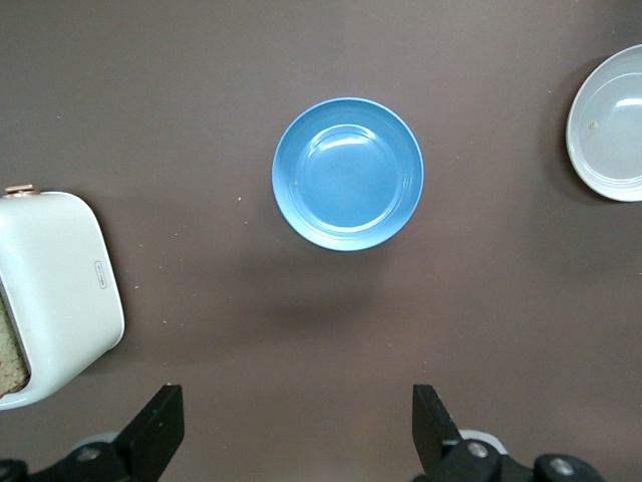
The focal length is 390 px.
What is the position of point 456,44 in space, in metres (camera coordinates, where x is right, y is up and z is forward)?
(0.172, 0.259, 0.499)

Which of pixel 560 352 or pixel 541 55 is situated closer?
pixel 541 55

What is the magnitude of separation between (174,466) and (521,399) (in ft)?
1.837

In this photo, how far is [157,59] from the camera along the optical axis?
498 millimetres

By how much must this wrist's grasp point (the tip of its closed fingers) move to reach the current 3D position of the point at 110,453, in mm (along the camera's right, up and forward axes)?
(-47, 6, -61)

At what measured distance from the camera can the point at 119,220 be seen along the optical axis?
0.538 m

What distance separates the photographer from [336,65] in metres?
0.503

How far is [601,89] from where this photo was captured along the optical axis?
19.80 inches

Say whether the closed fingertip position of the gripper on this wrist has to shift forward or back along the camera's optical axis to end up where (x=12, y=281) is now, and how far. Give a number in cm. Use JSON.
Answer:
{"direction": "forward", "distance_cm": 22.2}

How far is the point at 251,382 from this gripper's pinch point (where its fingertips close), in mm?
461

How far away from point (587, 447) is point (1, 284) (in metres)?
0.832

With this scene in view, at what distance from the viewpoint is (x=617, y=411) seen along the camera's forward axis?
1.993 feet

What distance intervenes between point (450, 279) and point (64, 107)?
0.577m

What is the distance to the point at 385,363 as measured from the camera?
1.923ft

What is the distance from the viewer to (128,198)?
53.2cm

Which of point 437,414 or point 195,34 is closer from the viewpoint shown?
point 437,414

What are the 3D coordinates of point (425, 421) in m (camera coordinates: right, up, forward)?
(0.034, -0.059, 0.129)

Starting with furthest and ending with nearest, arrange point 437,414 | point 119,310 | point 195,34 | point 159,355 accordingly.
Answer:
1. point 159,355
2. point 119,310
3. point 195,34
4. point 437,414

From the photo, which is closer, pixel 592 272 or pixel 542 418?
pixel 592 272

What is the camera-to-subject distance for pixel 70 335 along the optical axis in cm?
43.9

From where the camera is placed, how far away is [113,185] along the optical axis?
1.734 feet

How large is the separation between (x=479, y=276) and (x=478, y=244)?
0.156 feet

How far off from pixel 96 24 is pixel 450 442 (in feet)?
1.975

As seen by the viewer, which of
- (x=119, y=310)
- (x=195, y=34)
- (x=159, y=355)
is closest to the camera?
(x=195, y=34)

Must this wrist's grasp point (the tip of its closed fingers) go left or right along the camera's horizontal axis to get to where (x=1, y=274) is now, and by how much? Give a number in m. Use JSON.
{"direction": "left", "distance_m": 0.311}

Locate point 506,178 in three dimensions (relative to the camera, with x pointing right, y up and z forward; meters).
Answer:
(0.251, 0.093, 0.534)

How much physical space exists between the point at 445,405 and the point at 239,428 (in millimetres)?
325
